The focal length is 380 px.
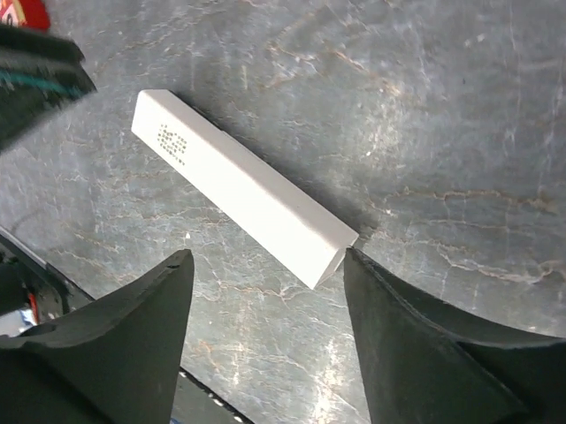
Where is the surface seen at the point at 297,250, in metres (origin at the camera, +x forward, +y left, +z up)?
(0.184, -0.007, -0.018)

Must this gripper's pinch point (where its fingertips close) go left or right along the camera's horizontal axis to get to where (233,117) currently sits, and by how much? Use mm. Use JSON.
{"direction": "left", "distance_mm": 23}

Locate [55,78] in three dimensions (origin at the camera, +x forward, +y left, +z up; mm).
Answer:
(171, 105, 62)

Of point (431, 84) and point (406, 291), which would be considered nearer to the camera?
point (406, 291)

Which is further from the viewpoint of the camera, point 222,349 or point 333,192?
point 222,349

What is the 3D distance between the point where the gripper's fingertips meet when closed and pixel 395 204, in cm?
6.8

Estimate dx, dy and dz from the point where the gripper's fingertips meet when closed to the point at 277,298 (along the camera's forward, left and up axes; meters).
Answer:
(0.086, -0.002, -0.035)

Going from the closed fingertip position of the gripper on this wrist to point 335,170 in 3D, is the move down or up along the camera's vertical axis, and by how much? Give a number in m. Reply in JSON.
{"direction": "up", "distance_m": 0.038}

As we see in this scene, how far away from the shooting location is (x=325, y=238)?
0.580 ft

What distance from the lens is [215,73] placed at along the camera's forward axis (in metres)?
0.221

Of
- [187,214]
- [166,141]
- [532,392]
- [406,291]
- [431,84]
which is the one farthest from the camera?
[187,214]

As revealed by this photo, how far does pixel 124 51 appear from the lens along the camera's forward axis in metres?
0.264

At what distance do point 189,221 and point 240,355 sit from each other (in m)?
0.102

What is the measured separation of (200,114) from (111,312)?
0.567 feet

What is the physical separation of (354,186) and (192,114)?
0.346 feet

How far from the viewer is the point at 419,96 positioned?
0.161 metres

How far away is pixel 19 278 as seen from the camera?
0.445 m

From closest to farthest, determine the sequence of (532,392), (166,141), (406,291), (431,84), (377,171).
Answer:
(532,392)
(406,291)
(431,84)
(377,171)
(166,141)

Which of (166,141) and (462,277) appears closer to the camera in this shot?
(462,277)

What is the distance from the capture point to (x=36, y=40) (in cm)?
19.4

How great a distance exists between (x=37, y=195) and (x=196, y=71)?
0.286 metres

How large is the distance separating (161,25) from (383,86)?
0.152 m

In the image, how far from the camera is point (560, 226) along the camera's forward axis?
0.144 meters

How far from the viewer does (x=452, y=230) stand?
0.166 meters

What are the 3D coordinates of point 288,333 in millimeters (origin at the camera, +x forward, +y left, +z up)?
(237, -3, -75)

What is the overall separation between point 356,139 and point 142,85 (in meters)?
0.163

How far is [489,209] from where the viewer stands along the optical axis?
156 mm
